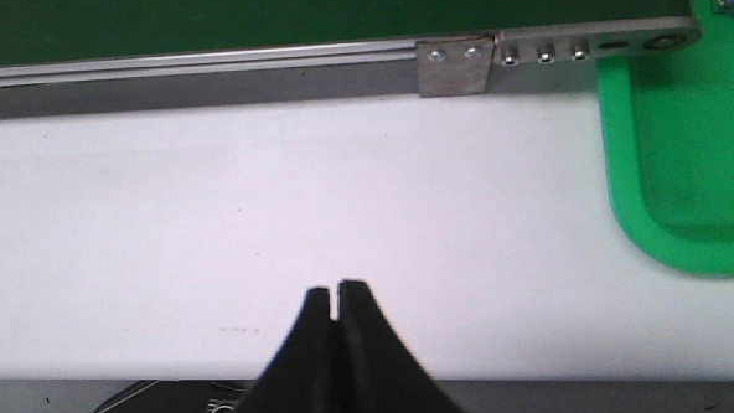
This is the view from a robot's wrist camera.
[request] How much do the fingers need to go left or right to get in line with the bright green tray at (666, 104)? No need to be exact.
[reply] Maybe 16 cm right.
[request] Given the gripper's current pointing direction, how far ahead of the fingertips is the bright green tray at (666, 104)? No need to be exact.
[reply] Looks like 20 cm.
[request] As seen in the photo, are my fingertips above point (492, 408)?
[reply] Yes.
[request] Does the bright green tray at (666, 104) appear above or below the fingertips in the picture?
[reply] In the picture, the bright green tray at (666, 104) is above the fingertips.
